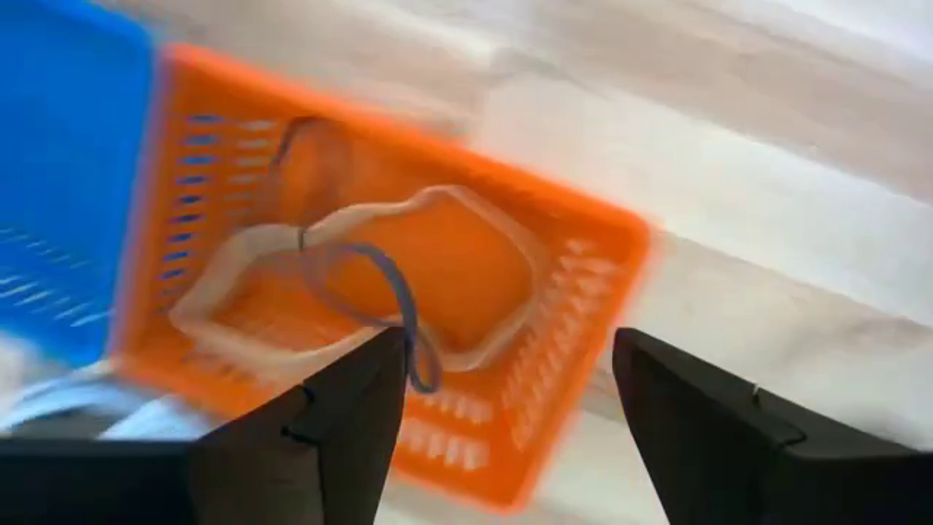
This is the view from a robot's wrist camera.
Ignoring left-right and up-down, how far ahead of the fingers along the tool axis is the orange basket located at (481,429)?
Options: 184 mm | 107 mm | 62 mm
62 mm
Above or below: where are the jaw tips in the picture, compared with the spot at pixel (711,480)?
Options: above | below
above
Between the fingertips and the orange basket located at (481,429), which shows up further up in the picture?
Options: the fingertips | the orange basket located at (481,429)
the fingertips
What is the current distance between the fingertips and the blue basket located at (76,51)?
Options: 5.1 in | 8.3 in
8.3 in
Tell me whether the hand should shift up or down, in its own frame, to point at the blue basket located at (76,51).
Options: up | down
up
